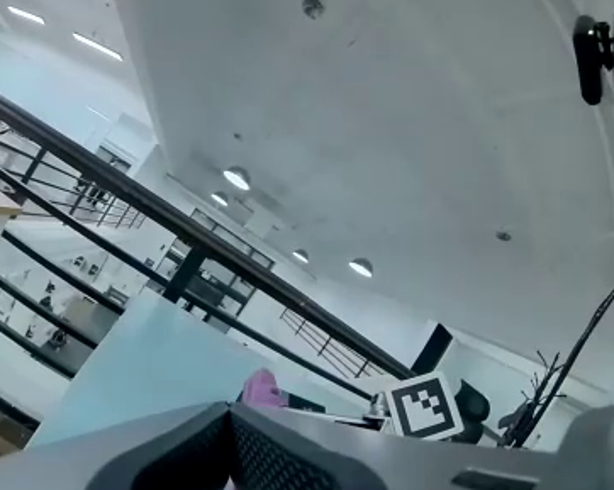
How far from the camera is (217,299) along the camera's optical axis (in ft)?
25.471

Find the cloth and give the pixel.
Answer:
(263, 389)

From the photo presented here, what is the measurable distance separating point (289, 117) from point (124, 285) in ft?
18.528

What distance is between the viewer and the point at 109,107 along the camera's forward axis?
3845 millimetres

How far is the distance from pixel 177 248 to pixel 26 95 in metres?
5.566

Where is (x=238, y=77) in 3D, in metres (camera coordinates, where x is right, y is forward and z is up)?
(-0.857, 3.302, 2.448)

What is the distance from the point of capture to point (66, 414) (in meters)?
0.144

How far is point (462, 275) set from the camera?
13.240 ft

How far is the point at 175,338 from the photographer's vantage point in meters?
0.507

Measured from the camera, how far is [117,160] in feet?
13.860

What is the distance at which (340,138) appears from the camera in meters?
3.563

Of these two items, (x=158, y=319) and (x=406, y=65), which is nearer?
(x=158, y=319)

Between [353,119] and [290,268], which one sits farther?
[290,268]

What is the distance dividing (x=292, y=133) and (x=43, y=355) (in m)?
4.050

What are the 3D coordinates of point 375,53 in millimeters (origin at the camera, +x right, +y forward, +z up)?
(779, 2372, 1916)

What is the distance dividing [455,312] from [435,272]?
39.88 inches

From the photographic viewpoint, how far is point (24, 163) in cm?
132.0

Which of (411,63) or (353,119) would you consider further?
(353,119)
